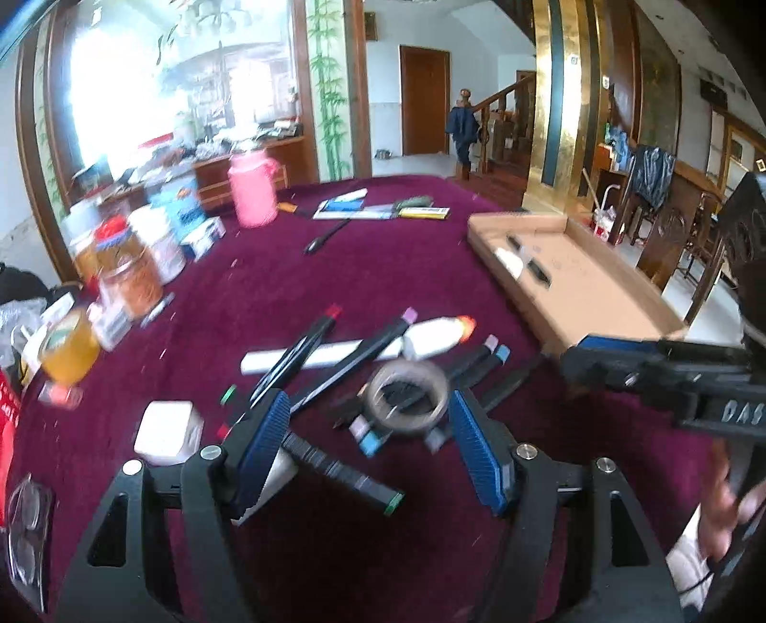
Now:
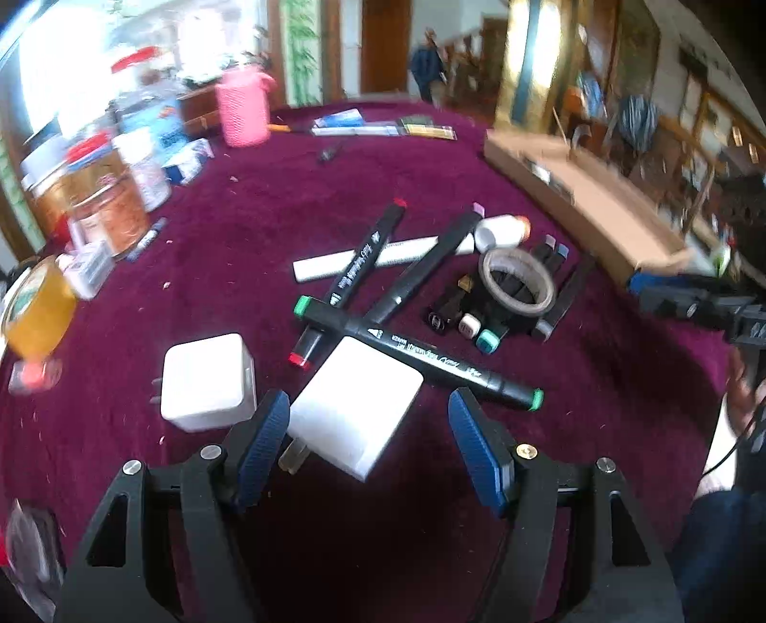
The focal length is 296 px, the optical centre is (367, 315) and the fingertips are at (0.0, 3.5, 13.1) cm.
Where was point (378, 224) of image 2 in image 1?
[311, 328]
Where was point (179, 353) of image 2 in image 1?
[153, 411]
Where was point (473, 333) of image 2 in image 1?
[356, 437]
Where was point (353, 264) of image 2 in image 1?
[277, 366]
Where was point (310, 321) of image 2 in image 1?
[231, 410]
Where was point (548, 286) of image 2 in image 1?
[441, 400]
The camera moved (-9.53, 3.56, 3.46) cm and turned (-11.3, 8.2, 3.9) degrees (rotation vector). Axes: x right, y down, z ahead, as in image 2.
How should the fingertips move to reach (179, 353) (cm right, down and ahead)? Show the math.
Same point in image 1: (153, 411)
Lens distortion: too large to triangulate
Depth ≈ 14.4 cm
Right of the camera ≈ -10.8 cm
Down from the camera ≈ 2.2 cm
From the fingertips = (right, down, depth) - fingertips = (-10.8, 2.2, 14.4) - (0.0, 3.5, 13.1) = (-10.8, -1.3, 1.3) cm
Between the fingers? no
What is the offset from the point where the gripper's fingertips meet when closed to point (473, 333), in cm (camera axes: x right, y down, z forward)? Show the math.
Same point in image 1: (356, 437)
Lens distortion: small
Without the rotation = (356, 437) rotated by (11.3, -8.2, -3.9) degrees = (321, 376)
Shift in x = 321 - 473 = -152 px
Pixels from centre = 321 - 367 = -46 px
Depth = (focal length · move right - pixels from centre · move ahead) / shift = (296 · (-9.53) - (-46) · 3.46) / (-152) = (-2820.88 - (-159.16)) / (-152) = -2661.72 / (-152) = 17.5 cm
Right of the camera ≈ 6.5 cm
Down from the camera ≈ 1.1 cm
From the fingertips = (right, down, depth) - fingertips = (6.5, 1.1, 17.5) - (0.0, 3.5, 13.1) = (6.5, -2.4, 4.4) cm
Between the fingers? no
